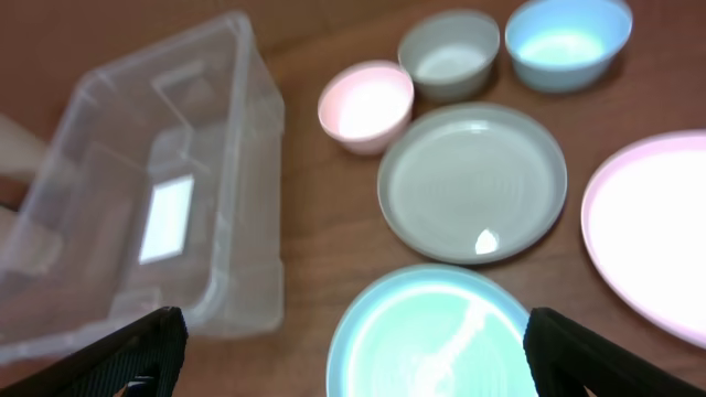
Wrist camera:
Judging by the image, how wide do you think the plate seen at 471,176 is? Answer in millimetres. 191mm.
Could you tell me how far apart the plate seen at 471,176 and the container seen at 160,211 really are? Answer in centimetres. 42.8cm.
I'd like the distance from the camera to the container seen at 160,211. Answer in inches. 20.3in.
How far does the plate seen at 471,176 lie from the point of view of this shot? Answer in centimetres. 39.0cm.
